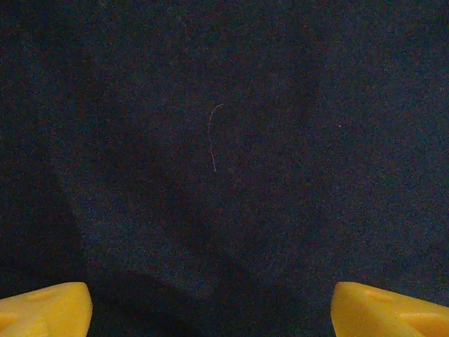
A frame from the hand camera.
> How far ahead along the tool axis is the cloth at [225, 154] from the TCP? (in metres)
0.029
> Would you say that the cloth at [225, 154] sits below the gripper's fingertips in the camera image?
no
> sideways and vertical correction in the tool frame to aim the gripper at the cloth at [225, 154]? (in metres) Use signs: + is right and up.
0.005, 0.037
